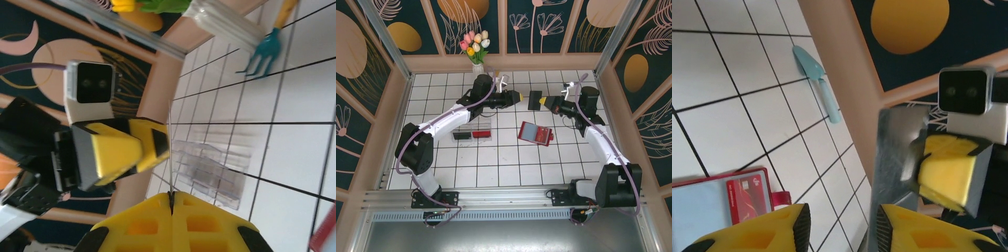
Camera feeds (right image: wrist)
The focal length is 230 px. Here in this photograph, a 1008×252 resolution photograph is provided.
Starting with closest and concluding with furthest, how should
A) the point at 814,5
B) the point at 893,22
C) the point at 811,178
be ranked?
the point at 811,178, the point at 893,22, the point at 814,5

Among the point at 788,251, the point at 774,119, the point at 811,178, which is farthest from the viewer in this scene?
the point at 811,178

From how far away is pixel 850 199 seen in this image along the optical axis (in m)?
0.550

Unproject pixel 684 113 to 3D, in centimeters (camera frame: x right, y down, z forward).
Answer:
(-18.9, -1.5, 28.1)

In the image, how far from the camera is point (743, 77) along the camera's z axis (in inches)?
14.68

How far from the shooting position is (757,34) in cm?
42.6

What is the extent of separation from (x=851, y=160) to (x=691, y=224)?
0.405 meters

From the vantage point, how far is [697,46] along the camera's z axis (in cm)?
31.9

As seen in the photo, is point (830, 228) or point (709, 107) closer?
point (709, 107)

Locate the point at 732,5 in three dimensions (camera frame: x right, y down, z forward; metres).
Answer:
(-0.181, -0.204, 0.393)

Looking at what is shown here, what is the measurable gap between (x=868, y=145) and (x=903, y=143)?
55.5 cm

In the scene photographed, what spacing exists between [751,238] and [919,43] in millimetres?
592

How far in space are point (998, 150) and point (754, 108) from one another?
33.1 centimetres

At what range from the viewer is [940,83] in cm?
22.0

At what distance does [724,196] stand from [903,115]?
0.842ft

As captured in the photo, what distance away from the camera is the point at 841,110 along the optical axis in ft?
2.236

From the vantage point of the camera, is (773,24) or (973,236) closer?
(973,236)

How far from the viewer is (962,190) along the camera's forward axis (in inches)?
5.98

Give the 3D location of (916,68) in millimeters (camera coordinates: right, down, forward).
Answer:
(192, -144, 584)

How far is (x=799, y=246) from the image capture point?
0.075 meters

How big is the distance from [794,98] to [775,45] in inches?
4.46

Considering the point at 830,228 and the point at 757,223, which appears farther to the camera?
the point at 830,228

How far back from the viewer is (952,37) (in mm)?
538
